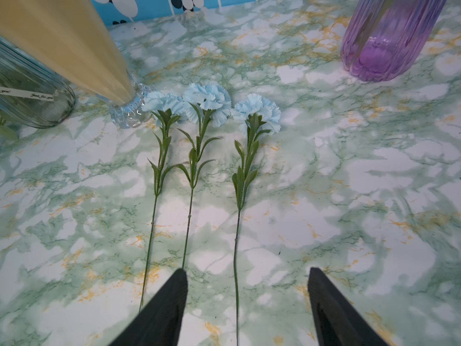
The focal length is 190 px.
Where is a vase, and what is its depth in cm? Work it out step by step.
Position in the image: (399, 33)
Opposite edges: (352, 15), (421, 49)
Size in the image = √((421 - 352)² + (49 - 15)²) = 77 px
Real size ≈ 10.5 cm
Distance from the camera = focal length × real size / size in the image = 190 × 10.5 / 77 = 25.9 cm
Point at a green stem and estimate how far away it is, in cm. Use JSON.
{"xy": [155, 196], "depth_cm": 27.9}
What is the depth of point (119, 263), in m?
0.25
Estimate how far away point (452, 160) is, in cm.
24.5
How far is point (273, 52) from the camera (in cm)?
36.6
